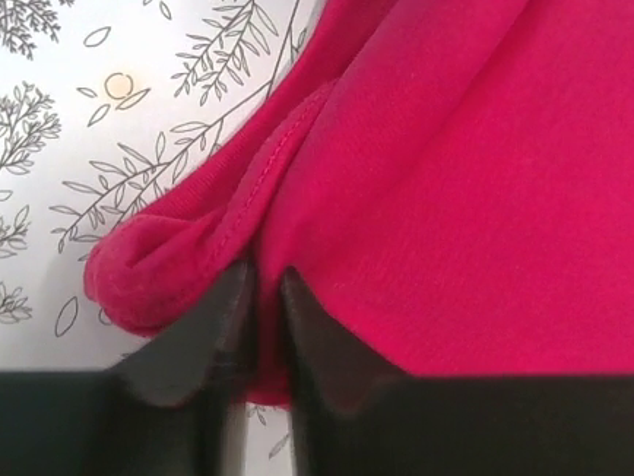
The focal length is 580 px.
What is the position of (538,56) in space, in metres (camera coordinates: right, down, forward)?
(0.066, -0.055, 0.174)

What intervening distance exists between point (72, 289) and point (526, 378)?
139 mm

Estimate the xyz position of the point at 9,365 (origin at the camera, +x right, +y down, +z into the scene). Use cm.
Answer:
(-8.2, 3.4, 14.7)

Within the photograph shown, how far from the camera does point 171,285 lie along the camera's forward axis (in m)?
0.139

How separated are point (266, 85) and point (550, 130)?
0.087 m

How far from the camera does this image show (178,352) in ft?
0.285

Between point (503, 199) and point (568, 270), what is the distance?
0.100 ft

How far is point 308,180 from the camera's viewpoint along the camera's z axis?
147mm

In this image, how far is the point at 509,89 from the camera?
0.174 m

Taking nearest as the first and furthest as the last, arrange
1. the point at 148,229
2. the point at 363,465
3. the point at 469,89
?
the point at 363,465 < the point at 148,229 < the point at 469,89

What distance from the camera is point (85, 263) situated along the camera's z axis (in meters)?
0.151

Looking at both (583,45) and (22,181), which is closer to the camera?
(22,181)

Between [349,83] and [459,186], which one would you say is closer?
[349,83]

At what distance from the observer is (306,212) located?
0.148 metres

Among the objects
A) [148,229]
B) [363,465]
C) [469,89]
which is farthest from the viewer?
[469,89]

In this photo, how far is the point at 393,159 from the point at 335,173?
20 millimetres

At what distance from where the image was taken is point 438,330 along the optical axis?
176 mm

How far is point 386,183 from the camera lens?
0.540ft

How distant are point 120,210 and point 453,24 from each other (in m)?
0.103

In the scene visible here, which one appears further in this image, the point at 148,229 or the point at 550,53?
the point at 550,53

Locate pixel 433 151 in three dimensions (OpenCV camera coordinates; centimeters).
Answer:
(3.4, -2.6, 17.1)

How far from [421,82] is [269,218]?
54mm

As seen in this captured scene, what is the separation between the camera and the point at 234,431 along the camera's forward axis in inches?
4.23
